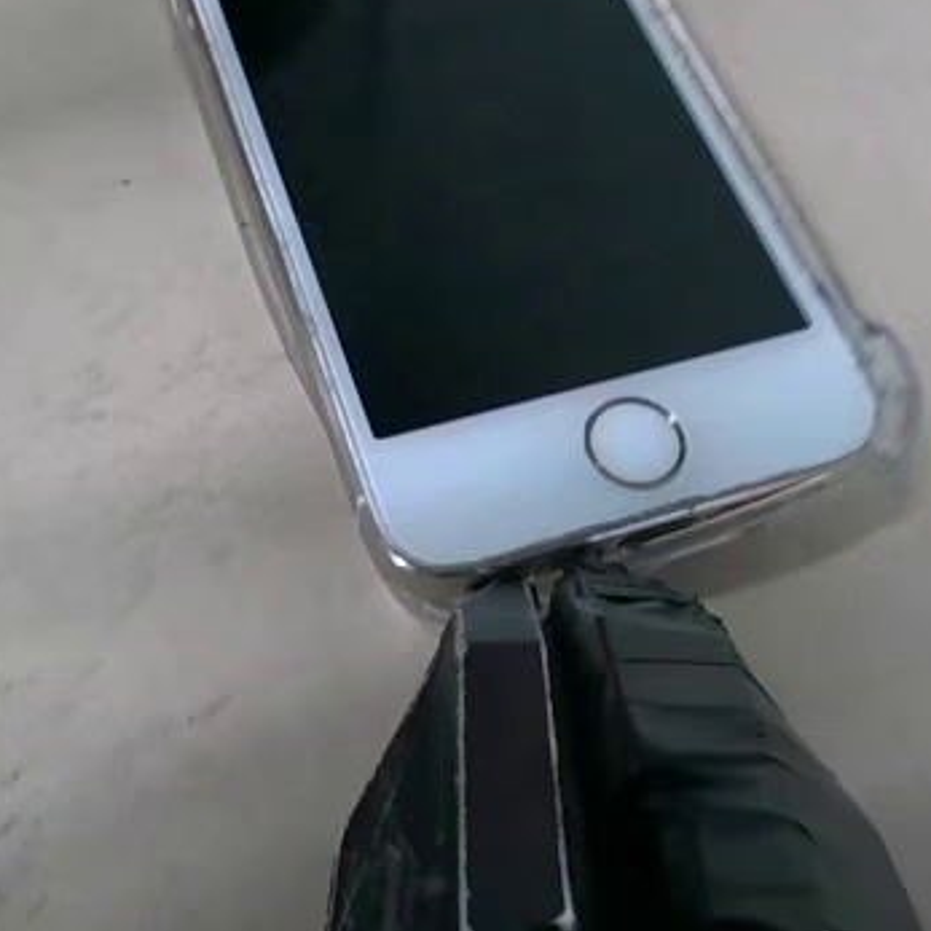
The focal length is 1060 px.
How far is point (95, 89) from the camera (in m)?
0.13
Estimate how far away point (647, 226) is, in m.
0.12
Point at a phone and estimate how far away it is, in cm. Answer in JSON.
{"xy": [567, 334], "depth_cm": 11.1}
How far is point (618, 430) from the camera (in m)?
0.11
